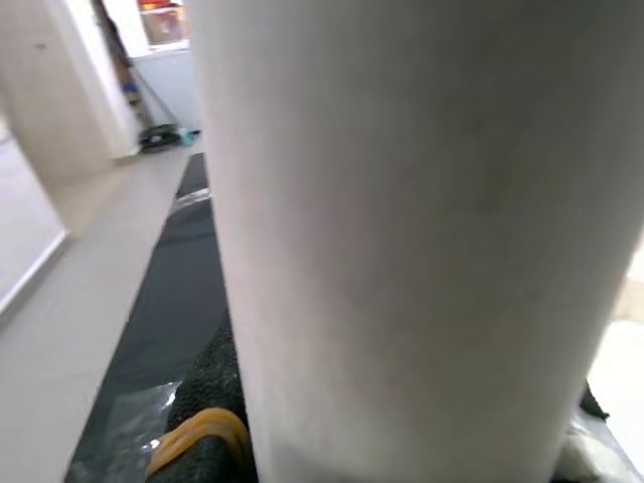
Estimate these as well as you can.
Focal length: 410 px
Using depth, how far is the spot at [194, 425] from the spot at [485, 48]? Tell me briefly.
6.5cm or so.
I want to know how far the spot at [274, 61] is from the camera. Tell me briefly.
Somewhere near 4.5cm.
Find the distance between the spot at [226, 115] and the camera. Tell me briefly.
Estimated at 5.2cm.
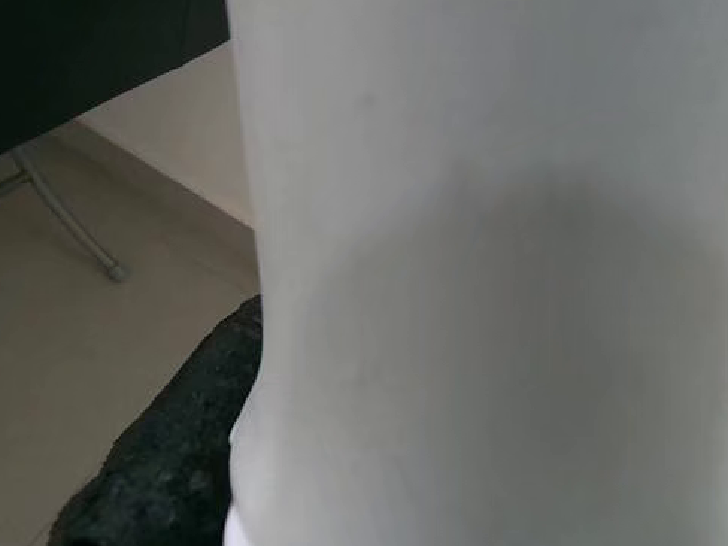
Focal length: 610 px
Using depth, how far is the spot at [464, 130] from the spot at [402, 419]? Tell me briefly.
2.9cm or so.
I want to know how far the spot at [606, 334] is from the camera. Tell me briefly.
Somewhere near 6.0cm.
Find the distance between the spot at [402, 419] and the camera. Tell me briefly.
Estimated at 6.1cm.
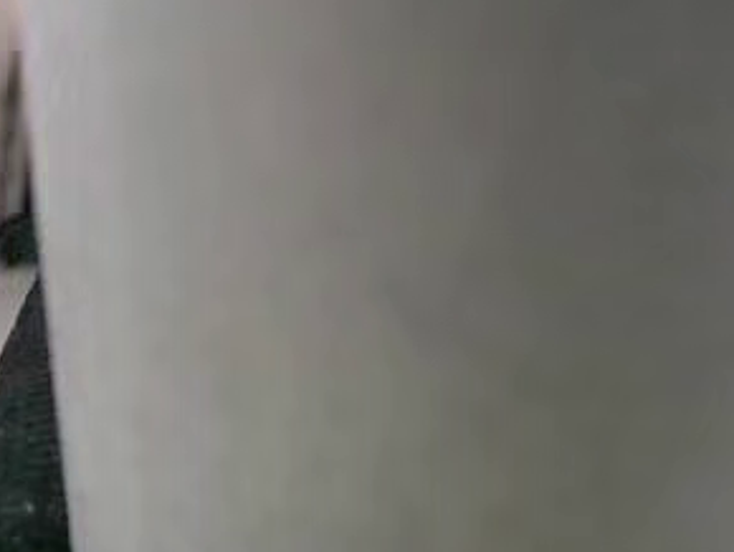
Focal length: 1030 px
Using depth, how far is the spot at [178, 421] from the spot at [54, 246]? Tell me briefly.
1.4cm or so.
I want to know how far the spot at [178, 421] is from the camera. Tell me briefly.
Somewhere near 6.1cm.
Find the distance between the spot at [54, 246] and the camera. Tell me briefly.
Estimated at 6.4cm.
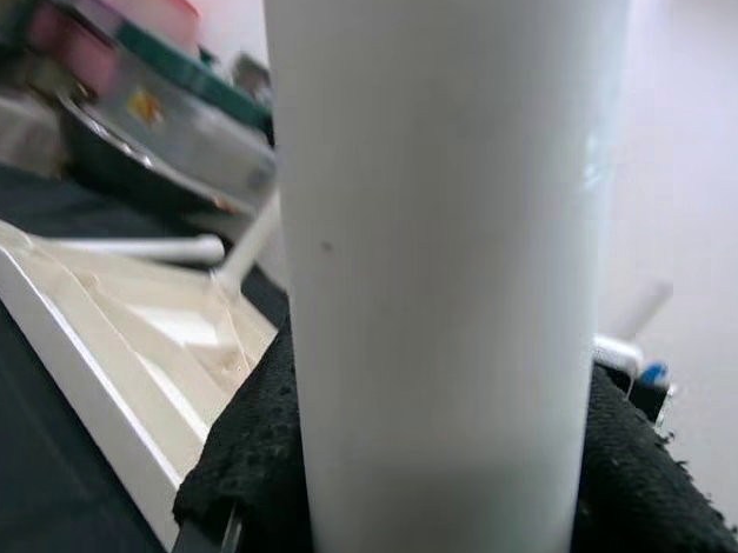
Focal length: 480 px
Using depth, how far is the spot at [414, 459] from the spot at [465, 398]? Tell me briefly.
1.0cm or so.
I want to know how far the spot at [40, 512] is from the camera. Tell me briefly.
Somewhere near 30.5cm.
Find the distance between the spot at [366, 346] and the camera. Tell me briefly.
Estimated at 6.2cm.
